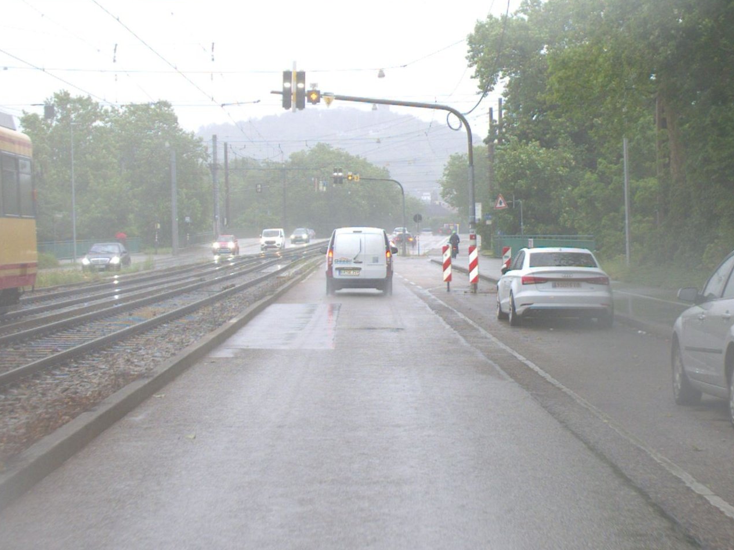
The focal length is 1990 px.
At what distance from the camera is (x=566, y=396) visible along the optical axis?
19.0 m

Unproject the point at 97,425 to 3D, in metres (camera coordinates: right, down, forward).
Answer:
(-1.98, 1.09, 14.60)

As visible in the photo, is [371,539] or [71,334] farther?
[71,334]

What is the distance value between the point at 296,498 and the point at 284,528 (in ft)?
3.57

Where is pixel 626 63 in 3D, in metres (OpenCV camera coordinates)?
(6.68, -5.42, 51.18)

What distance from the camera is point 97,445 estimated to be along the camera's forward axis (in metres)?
14.1

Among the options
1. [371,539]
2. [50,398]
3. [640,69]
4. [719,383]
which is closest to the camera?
[371,539]

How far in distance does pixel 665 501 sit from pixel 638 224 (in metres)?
61.5

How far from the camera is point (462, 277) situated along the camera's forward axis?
187 feet

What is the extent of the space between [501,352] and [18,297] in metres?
12.5

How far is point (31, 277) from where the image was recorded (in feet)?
116

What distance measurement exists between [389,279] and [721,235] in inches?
344

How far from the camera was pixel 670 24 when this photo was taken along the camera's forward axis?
46710 mm

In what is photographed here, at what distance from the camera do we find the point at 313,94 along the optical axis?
58616 mm

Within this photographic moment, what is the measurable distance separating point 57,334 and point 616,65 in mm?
31009

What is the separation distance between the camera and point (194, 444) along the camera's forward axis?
14.4 m

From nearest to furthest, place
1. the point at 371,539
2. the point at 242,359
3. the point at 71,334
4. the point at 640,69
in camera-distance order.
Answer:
the point at 371,539 < the point at 242,359 < the point at 71,334 < the point at 640,69

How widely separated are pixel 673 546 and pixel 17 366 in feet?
47.8

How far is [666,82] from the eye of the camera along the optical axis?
158 ft

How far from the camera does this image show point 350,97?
58677mm

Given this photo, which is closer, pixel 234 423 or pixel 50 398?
pixel 234 423

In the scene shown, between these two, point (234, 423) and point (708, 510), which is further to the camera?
point (234, 423)

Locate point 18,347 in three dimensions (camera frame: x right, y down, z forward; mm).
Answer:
(-4763, 983, 27169)
